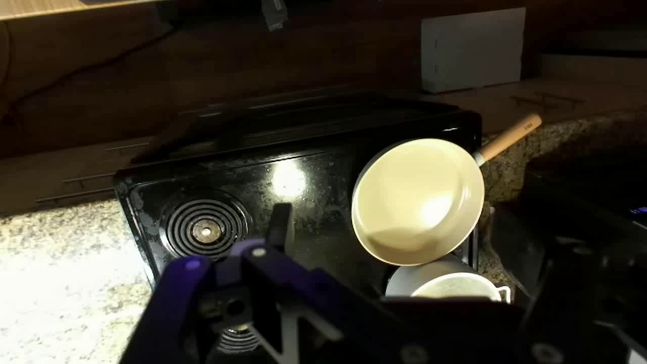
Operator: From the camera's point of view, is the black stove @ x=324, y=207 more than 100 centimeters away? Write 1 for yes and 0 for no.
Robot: 0
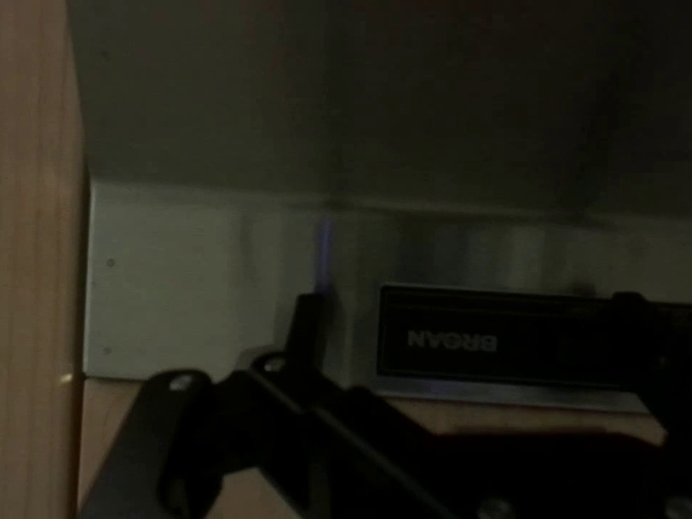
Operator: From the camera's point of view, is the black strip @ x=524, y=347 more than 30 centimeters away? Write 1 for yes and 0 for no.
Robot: 0
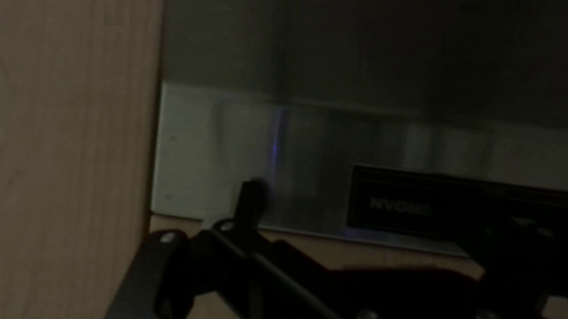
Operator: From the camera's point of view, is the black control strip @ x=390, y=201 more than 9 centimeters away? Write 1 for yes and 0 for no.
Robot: 1
